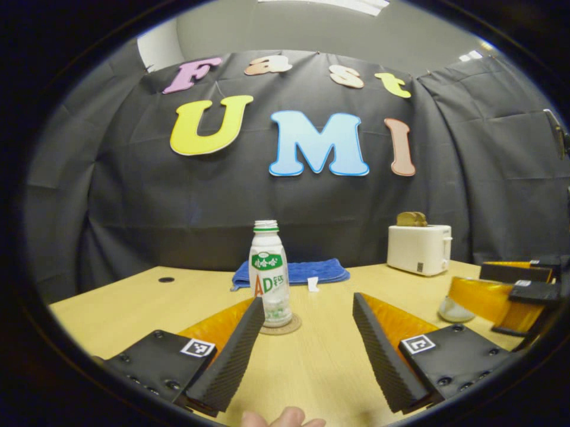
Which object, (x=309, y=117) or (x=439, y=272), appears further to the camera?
(x=309, y=117)

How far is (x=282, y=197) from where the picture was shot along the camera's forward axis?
0.497 metres

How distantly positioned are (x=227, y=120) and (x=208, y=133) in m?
0.073

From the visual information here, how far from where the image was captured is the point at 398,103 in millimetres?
545

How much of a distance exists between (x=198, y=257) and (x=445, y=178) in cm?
89.9

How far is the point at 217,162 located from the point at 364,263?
0.533m

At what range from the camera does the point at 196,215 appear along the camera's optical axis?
48.4 centimetres

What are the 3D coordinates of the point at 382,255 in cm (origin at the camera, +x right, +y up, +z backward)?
(28.8, -14.5, -50.0)

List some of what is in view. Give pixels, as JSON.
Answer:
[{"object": "water bottle", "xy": [269, 273]}]

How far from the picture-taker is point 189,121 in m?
0.502

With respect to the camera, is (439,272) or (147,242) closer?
(439,272)

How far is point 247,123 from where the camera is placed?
0.506 meters

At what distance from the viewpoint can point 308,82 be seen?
526mm

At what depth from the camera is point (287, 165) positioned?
496 mm

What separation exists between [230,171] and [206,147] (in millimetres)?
121

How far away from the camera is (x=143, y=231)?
474 mm

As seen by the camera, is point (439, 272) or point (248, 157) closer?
point (439, 272)

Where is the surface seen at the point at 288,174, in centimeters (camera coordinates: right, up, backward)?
(0.8, 11.9, -49.5)
